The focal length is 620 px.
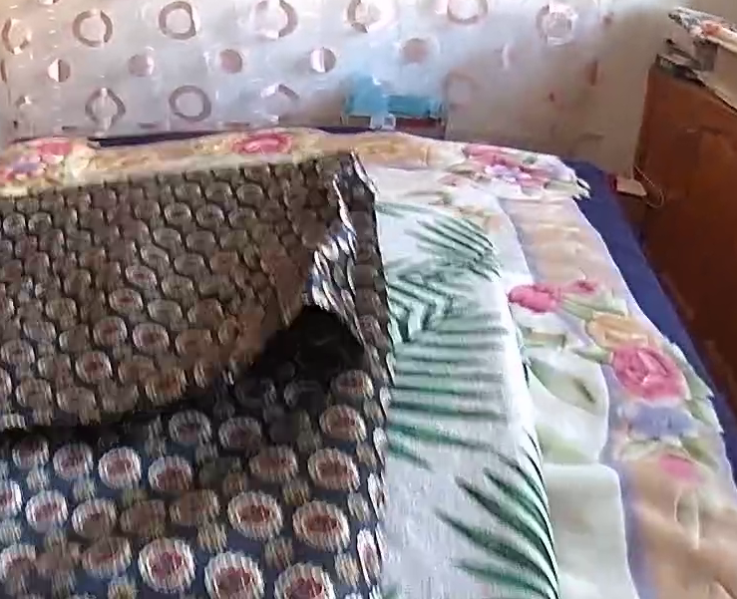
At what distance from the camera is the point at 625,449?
26.33 inches

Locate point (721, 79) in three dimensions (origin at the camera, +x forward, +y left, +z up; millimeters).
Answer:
(1475, -985, 693)

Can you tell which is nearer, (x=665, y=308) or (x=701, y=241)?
(x=665, y=308)

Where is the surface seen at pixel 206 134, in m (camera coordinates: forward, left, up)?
(1.608, 0.422, 0.468)

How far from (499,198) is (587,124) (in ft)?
3.426

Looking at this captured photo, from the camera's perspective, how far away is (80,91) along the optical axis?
6.852 ft

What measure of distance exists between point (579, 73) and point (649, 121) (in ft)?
0.933

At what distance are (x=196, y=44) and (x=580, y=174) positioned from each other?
53.53 inches

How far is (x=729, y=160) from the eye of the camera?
4.665 ft

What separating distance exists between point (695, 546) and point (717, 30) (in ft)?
5.187

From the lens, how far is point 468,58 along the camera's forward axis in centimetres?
200.9

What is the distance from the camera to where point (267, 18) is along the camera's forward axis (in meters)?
1.975

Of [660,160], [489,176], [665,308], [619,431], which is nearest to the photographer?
[619,431]

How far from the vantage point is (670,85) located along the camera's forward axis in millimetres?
1772

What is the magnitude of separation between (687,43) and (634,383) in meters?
1.487

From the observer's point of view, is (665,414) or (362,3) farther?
(362,3)

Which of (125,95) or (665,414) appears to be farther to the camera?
(125,95)

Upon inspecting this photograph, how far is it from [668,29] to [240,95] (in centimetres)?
152.3

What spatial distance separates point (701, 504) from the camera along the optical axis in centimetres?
59.5

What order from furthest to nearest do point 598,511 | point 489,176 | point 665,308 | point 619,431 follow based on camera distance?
point 489,176 > point 665,308 > point 619,431 > point 598,511

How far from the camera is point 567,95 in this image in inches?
80.02

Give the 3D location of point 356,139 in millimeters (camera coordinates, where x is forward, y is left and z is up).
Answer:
(1527, 25, 410)

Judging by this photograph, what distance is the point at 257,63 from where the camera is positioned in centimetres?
205.7
